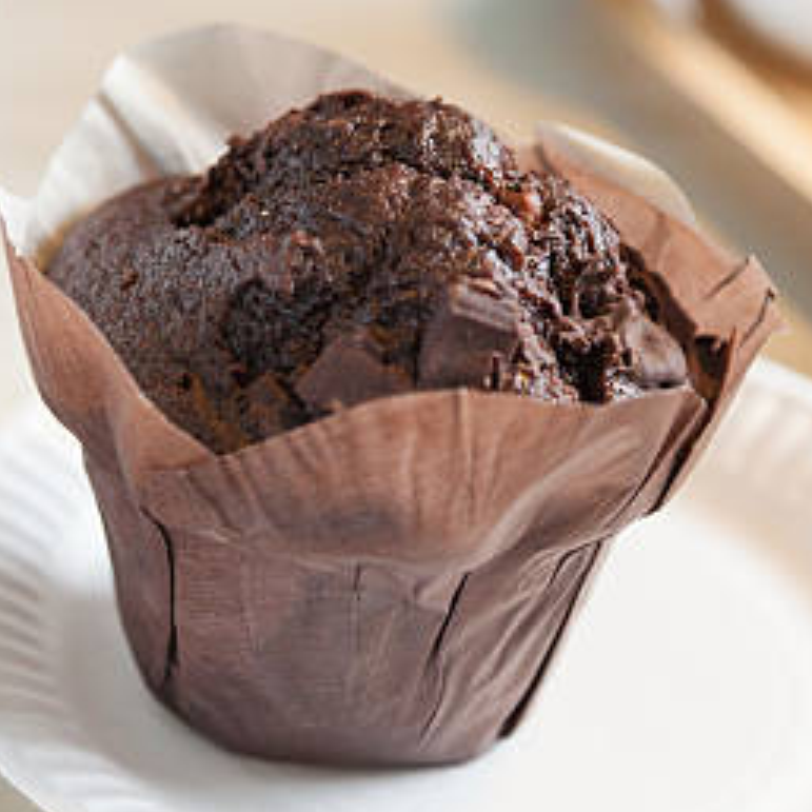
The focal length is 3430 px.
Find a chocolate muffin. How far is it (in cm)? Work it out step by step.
Position in the image: (364, 276)
Edges: (48, 270), (649, 282)
Size in pixels = sqrt((649 - 48)**2 + (282 - 270)**2) = 601 px
Real size ~ 7.9 cm
Distance = focal length * real size / size in pixels = 3430 * 7.9 / 601 = 45.1 cm
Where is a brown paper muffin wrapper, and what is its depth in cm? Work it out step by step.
Position in the image: (368, 494)
Edges: (58, 159), (557, 646)
Size in pixels = sqrt((557 - 58)**2 + (646 - 159)**2) = 697 px
Real size ~ 9.1 cm
Distance = focal length * real size / size in pixels = 3430 * 9.1 / 697 = 44.8 cm
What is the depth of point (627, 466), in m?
0.429
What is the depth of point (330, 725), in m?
0.456
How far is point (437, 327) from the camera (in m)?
0.432
